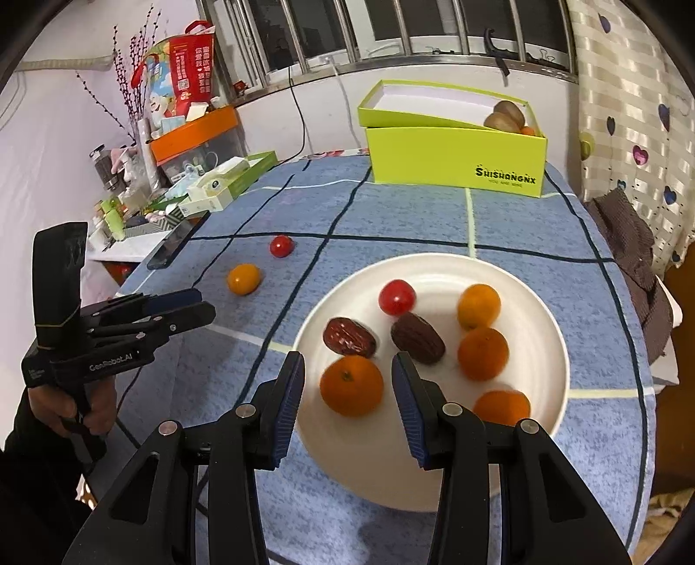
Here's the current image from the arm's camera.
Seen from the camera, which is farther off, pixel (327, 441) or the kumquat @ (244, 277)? kumquat @ (244, 277)
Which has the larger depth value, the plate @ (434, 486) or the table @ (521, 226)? table
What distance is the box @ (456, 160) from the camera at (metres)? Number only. 0.324
